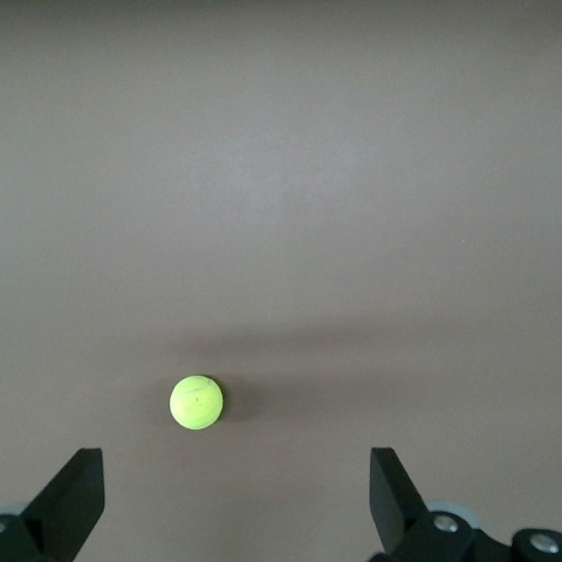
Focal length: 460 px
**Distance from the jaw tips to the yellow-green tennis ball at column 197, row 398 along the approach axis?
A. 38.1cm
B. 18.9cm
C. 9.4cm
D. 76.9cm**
A

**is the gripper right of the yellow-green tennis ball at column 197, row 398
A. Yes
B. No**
A

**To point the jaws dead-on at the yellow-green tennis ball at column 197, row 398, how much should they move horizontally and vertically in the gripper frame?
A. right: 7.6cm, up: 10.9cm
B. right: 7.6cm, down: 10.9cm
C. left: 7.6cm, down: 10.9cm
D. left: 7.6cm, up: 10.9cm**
C

